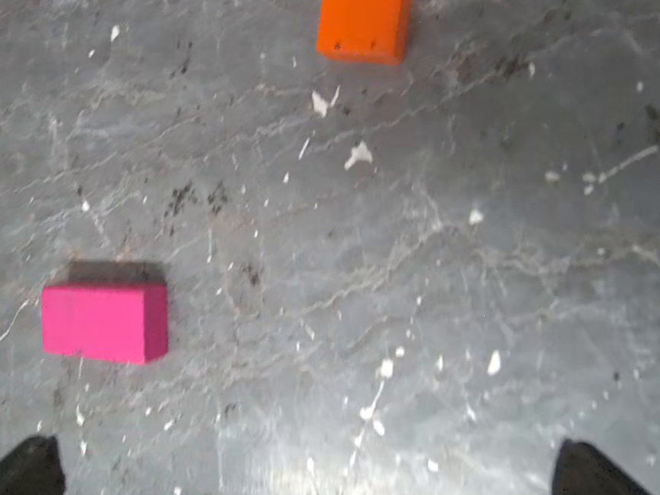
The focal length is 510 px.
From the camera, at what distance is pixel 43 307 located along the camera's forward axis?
0.234 meters

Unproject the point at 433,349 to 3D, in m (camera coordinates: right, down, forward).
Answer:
(0.035, 0.032, 0.185)

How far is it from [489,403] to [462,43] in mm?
114

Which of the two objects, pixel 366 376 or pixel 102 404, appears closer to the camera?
pixel 366 376

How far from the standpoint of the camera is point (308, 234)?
0.650 feet

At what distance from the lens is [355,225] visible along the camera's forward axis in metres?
0.191

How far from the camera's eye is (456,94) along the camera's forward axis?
6.81 inches

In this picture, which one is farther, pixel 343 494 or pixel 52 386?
pixel 52 386

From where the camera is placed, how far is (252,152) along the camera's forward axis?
0.670ft

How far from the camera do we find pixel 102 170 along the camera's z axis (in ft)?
0.770

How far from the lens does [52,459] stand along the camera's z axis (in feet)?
0.315

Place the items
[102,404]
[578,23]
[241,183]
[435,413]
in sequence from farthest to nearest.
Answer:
[102,404] > [241,183] > [435,413] > [578,23]

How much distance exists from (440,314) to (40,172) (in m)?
0.204

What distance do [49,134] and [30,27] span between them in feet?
0.179

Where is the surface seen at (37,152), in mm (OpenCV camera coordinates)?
(-149, -46, 250)

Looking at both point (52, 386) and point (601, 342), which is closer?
point (601, 342)

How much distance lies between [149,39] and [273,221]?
0.099 m

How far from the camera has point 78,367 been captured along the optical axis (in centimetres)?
24.8

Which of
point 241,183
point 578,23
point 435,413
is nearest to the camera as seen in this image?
point 578,23

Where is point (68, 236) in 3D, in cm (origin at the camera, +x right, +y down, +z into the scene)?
(-12.7, -0.6, 24.5)

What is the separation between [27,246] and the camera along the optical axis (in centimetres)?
25.7

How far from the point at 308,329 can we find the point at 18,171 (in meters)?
0.174

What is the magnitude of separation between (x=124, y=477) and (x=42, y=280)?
0.096 meters
